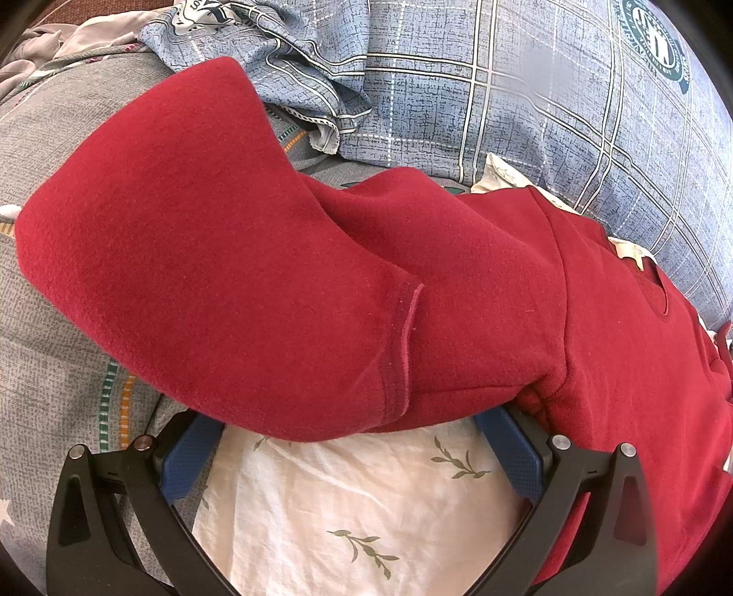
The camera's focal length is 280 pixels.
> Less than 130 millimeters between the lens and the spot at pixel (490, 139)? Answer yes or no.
no
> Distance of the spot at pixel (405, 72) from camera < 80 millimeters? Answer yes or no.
no
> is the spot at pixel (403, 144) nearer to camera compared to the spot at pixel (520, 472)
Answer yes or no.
no
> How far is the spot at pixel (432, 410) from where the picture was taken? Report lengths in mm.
79
